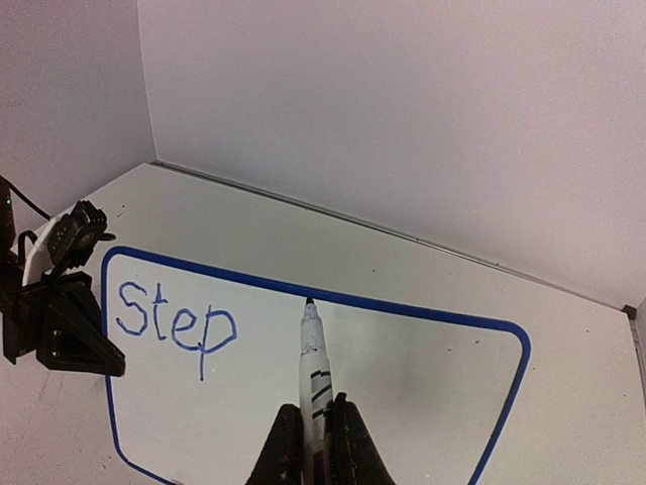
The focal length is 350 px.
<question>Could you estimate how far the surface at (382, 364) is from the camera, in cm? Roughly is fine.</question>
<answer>about 19 cm</answer>
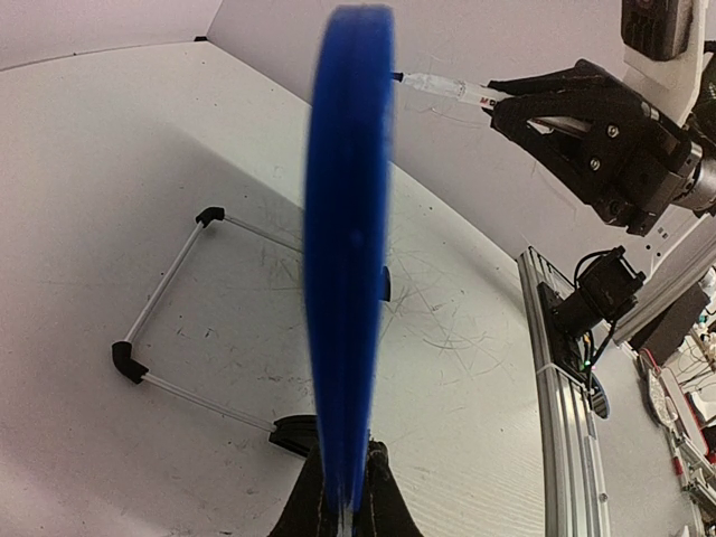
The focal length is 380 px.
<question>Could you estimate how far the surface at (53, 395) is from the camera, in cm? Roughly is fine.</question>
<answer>about 15 cm</answer>
